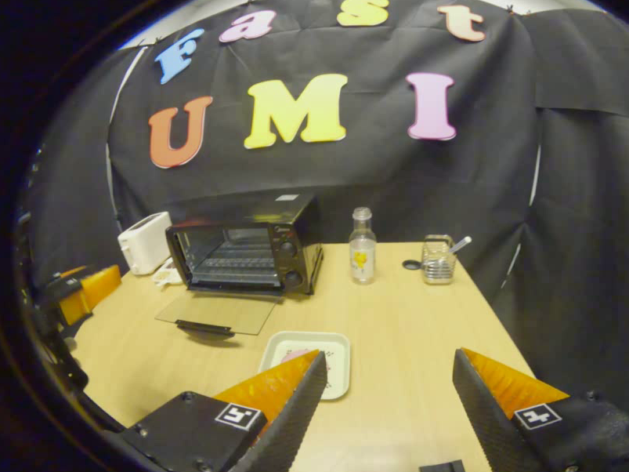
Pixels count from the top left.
Compute the depth of the oven at (246, 248) in camera coordinates.
=> approximately 0.738 m
From the camera's viewpoint, is the spot at pixel (317, 295) closer in than the white square plate at (334, 344)?
=> nope
Which is closer to where the photo was taken from, the spot at pixel (527, 299) or the spot at pixel (301, 384)?
=> the spot at pixel (301, 384)
Work out how far the spot at pixel (374, 418) is from the camera's viewpoint.
=> approximately 0.247 m
Guess how far the spot at pixel (436, 237) is from the lens.
=> approximately 0.592 m
What's the camera depth reading for the spot at pixel (289, 107)?
=> approximately 0.786 m
Give an estimate of the distance between the white square plate at (334, 344) and the oven at (246, 248).
=> approximately 0.446 m
How far is it from the spot at pixel (289, 107) over to the spot at pixel (301, 384)?
=> approximately 0.911 m
